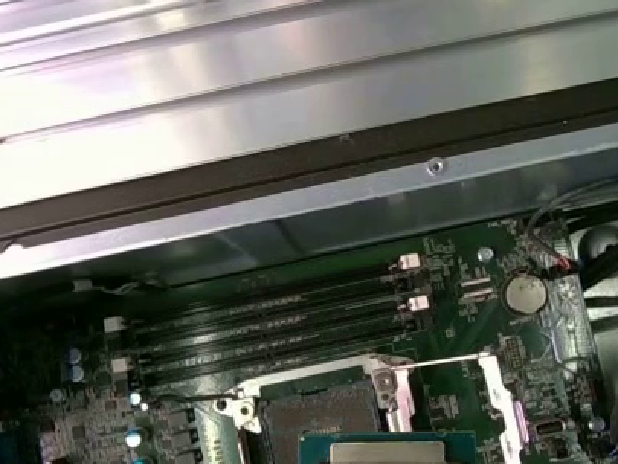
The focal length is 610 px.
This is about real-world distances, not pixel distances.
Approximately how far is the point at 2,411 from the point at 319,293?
0.166 metres

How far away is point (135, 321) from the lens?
30.9cm

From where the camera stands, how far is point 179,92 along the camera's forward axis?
0.342 metres

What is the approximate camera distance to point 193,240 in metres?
0.169

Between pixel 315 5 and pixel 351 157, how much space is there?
8.19 inches

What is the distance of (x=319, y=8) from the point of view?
1.121 ft

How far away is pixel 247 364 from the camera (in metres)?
0.303

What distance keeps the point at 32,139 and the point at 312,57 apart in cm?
15.9

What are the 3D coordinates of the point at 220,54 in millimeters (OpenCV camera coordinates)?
(-48, -96, 343)

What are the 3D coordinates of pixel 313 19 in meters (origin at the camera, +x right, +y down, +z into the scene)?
(0.003, -0.116, 0.341)

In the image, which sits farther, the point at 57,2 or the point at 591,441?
the point at 57,2

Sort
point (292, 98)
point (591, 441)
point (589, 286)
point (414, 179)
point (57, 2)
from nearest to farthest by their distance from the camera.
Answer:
point (414, 179) < point (591, 441) < point (589, 286) < point (292, 98) < point (57, 2)

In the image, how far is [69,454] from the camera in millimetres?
305

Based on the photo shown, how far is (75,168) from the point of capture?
33.9cm

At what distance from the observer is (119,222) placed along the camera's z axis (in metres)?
0.166

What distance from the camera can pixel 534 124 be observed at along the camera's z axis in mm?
160

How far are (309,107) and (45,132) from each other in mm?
145

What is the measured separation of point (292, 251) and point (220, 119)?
93 mm

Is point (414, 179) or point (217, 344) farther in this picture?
point (217, 344)

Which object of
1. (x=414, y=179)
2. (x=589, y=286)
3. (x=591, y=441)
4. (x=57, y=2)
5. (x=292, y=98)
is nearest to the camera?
(x=414, y=179)

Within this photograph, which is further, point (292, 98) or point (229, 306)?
point (292, 98)

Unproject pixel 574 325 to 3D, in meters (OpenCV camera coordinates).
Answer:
(0.134, 0.047, 0.292)

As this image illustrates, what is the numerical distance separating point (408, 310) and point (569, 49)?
6.56 inches
